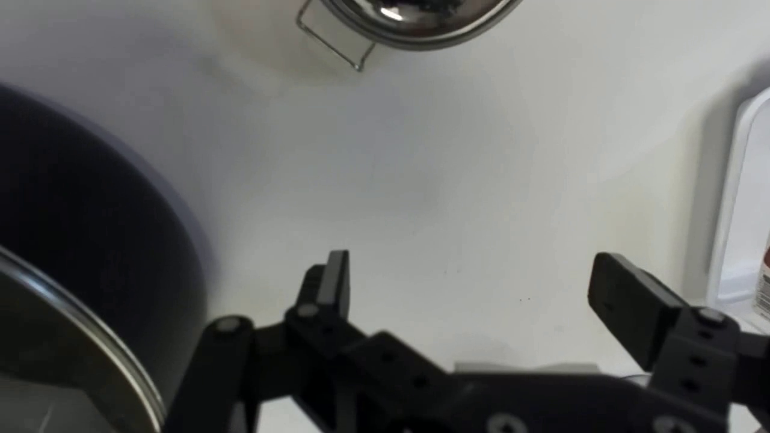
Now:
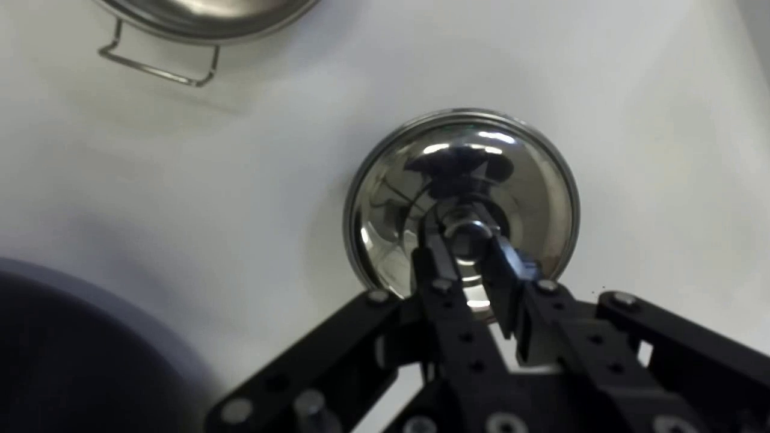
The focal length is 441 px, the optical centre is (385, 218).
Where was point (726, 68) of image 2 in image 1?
[673, 184]
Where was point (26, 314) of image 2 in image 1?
[109, 175]
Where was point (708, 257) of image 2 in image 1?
hidden
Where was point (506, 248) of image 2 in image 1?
moved
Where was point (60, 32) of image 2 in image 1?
out of view
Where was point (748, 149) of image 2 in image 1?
[661, 241]
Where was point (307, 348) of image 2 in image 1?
on the gripper
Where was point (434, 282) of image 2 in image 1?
on the gripper
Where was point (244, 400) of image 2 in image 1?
on the gripper
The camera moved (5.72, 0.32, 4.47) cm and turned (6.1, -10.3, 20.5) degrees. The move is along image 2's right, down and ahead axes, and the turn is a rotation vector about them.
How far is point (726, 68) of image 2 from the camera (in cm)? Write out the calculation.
Match in image 1: (673, 184)
Lens distortion: small
Corrected for the turn = (673, 184) rotated by (-6.1, 10.3, -20.5) degrees = (767, 102)
Shift in x = 767 - 726 = 41 px
Pixels from centre = 767 - 385 = 382 px
Depth = (focal length × move right - pixels from centre × move ahead) / shift = (441 × 5.72 - 382 × 4.47) / 41 = (2522.52 - 1707.54) / 41 = 814.98 / 41 = 19.9 cm
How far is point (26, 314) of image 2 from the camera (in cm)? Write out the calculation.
Match in image 1: (109, 175)
Lens distortion: small
Corrected for the turn = (109, 175) rotated by (-6.1, 10.3, -20.5) degrees = (217, 301)
Shift in x = 217 - 26 = 191 px
Pixels from centre = 217 - 385 = -168 px
Depth = (focal length × move right - pixels from centre × move ahead) / shift = (441 × 5.72 - (-168) × 4.47) / 191 = (2522.52 - (-750.96)) / 191 = 3273.48 / 191 = 17.1 cm
